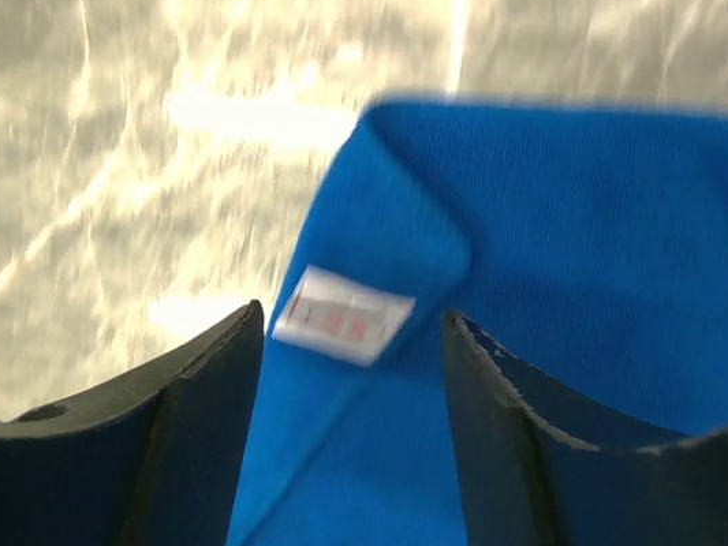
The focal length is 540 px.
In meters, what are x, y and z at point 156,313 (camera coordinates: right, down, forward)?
(-0.074, 0.014, 0.192)

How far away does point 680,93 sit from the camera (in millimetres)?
153

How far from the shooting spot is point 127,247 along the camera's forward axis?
7.42 inches

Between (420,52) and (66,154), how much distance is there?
0.126m

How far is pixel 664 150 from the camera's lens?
0.156m

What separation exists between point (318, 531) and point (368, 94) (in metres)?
0.152

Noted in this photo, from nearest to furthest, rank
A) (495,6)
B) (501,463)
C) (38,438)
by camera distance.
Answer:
(38,438), (501,463), (495,6)

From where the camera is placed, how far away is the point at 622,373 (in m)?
0.168

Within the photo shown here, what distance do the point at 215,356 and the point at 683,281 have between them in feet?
0.449

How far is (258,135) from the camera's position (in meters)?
0.174

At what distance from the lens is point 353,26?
0.534 feet

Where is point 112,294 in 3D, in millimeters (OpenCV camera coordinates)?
(-90, 8, 193)

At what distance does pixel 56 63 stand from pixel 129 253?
0.068 m

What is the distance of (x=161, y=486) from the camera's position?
0.273 feet

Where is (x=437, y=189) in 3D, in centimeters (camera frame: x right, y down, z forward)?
(2.3, -2.6, 16.7)

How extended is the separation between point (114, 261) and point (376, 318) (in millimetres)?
96

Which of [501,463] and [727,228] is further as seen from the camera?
[727,228]

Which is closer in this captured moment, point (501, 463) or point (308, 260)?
point (501, 463)

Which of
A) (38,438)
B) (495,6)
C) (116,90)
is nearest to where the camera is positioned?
(38,438)

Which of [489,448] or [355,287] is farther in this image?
[355,287]

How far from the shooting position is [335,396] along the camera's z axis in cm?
18.3

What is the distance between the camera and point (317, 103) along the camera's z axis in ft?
0.554

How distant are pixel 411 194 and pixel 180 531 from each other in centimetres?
11.3
